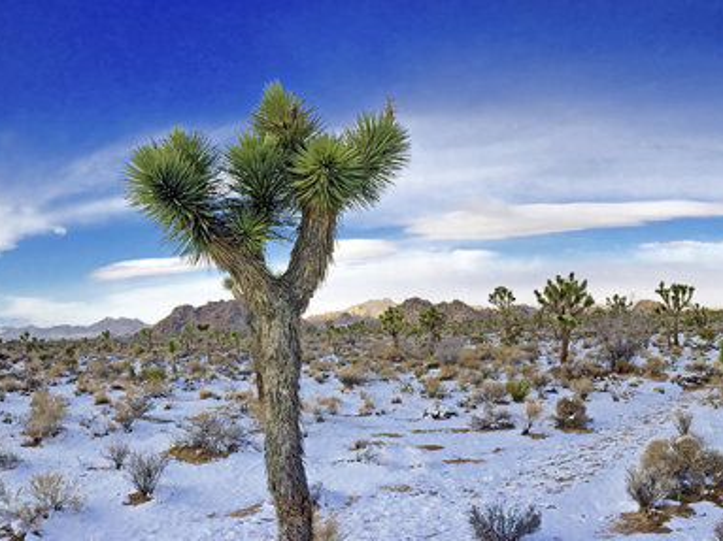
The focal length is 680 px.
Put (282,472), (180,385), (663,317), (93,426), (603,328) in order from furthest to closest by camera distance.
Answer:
1. (663,317)
2. (603,328)
3. (180,385)
4. (93,426)
5. (282,472)

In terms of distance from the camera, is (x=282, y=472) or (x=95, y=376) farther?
(x=95, y=376)

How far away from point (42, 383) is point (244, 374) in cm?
733

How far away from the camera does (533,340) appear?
3906cm

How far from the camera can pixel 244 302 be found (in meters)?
9.63

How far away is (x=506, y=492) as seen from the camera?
11.2 metres

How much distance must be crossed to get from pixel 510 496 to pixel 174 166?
24.2 ft

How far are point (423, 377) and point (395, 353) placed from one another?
27.1 feet

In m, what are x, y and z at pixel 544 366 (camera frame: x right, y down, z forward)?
(8.00, 4.19, 29.24)

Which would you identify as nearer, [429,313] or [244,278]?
[244,278]

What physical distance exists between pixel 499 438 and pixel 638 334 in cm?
1812

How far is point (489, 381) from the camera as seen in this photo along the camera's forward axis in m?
22.7

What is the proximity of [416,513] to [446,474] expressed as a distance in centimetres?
241

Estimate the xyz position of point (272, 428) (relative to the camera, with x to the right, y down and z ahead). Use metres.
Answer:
(-1.06, 1.91, 8.20)

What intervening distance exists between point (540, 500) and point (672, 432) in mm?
5656

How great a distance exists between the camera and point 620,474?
1145cm

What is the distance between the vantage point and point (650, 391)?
2250 centimetres

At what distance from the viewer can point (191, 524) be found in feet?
34.0

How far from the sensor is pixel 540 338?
139ft

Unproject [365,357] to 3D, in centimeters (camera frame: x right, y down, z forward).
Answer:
(21, 425, 3310)

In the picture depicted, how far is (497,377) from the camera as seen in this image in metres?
24.5

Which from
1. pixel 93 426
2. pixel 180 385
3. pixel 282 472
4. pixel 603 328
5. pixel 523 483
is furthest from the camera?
pixel 603 328

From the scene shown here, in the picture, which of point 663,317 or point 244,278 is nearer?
point 244,278
